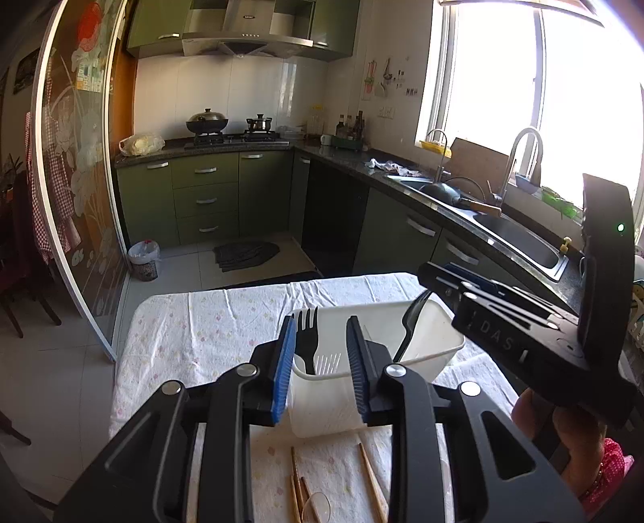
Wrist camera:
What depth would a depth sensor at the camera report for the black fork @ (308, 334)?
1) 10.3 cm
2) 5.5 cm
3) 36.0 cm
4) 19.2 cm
4
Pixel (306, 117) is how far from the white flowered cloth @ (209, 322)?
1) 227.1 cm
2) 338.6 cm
1
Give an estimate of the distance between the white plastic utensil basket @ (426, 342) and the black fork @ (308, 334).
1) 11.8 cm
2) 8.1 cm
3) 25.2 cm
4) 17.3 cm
1
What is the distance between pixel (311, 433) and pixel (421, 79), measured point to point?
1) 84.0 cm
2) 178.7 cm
2
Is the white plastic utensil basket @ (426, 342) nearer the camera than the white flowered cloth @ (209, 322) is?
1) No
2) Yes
2
